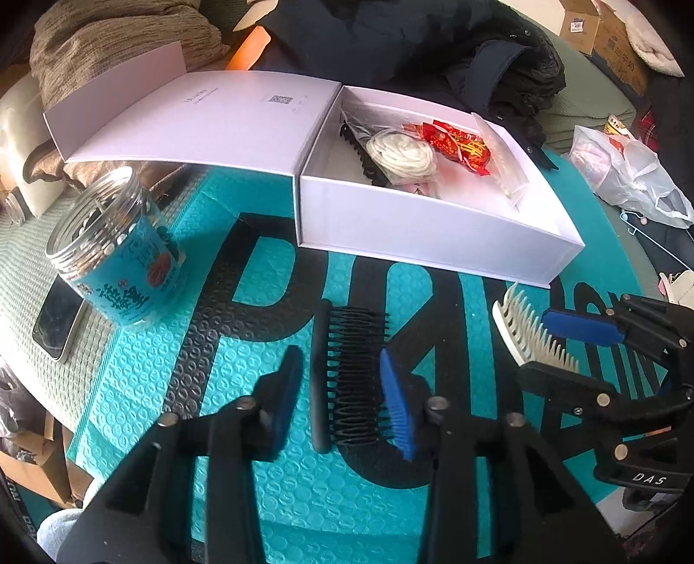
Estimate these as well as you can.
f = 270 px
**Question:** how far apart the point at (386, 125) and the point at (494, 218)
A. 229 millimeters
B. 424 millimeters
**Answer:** A.

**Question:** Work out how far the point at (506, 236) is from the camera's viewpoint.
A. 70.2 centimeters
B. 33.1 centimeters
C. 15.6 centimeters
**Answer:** C.

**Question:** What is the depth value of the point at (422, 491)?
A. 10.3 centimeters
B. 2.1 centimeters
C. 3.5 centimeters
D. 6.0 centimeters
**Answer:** A.

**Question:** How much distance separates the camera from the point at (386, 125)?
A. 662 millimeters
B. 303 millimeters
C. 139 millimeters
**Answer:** B.

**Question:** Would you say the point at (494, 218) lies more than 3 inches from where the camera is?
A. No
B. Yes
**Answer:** B.

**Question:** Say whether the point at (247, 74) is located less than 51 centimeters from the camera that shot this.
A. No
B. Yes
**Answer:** B.

